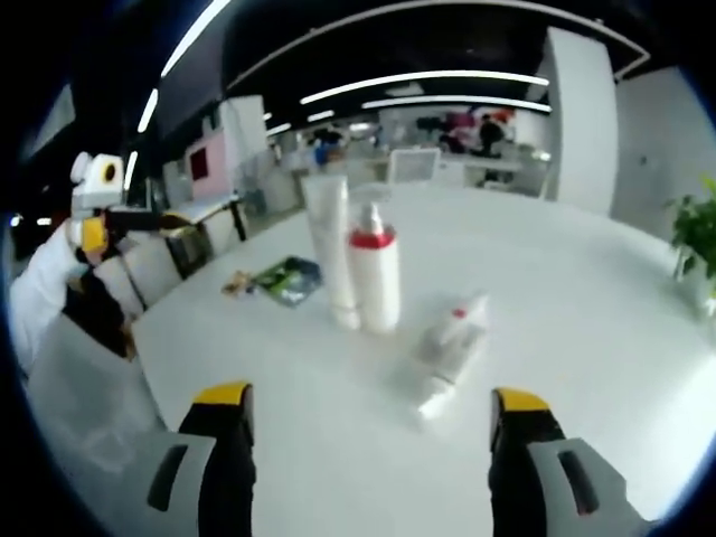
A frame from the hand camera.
How far do you reckon the spot at (x=402, y=141) is from the spot at (x=244, y=181) in metres?
Answer:
2.54 m
Depth check: which is nearer the camera, the spot at (x=402, y=141) or the spot at (x=445, y=403)?
Answer:
the spot at (x=445, y=403)
What's the distance to the spot at (x=244, y=181) from the camera position in metres?
Answer:
3.14 m
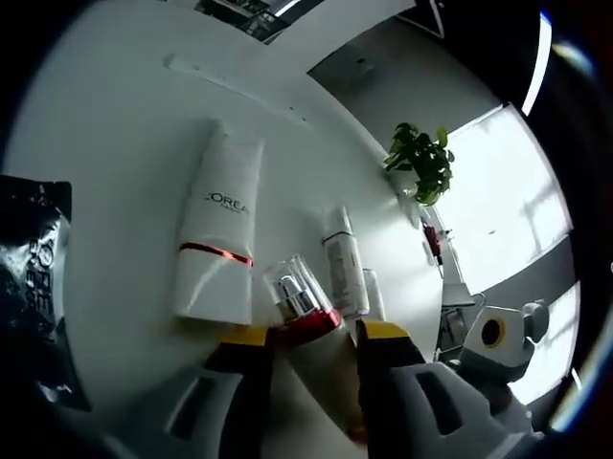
How far do you reckon the spot at (x=425, y=110) is from the spot at (x=215, y=165) in metres?
Answer:
2.82 m
Depth check: which is nearer the camera, the spot at (x=267, y=185) or the spot at (x=254, y=81)?
Answer:
the spot at (x=267, y=185)
What's the distance to the spot at (x=215, y=165) from the camera position in metres?
Answer:
0.13 m
